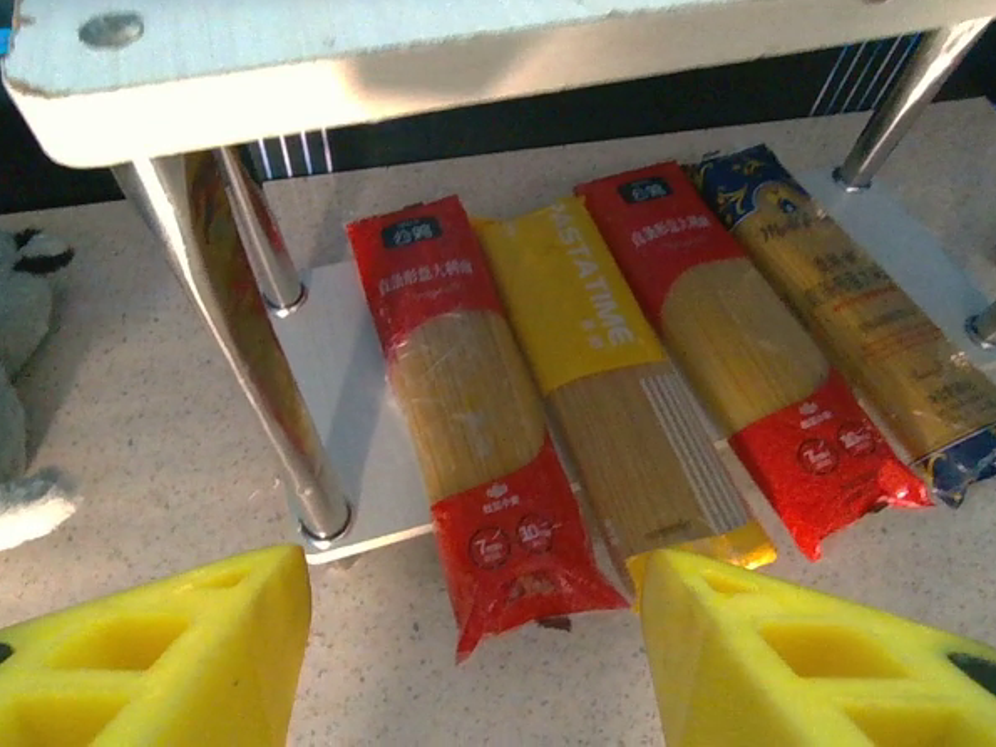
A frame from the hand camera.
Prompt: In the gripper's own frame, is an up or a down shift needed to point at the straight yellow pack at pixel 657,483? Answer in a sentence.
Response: To aim directly at the straight yellow pack at pixel 657,483, the end effector must shift, in its own frame, down.

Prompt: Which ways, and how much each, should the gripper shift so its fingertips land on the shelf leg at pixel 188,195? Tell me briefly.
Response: 6.5 centimeters left, 3.6 centimeters up and 7.6 centimeters forward.

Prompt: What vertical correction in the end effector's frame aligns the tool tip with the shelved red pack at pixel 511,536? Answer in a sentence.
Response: The up/down offset of the shelved red pack at pixel 511,536 from the tool axis, in gripper coordinates, is 15.5 centimeters down.

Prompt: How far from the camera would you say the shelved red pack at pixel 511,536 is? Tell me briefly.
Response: Somewhere near 31.8 centimeters.

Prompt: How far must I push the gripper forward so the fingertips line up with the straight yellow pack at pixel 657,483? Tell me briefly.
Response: 21.3 centimeters along the approach axis.

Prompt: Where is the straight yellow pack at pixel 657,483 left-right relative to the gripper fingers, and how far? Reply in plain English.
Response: Roughly 9.8 centimeters right for the straight yellow pack at pixel 657,483.

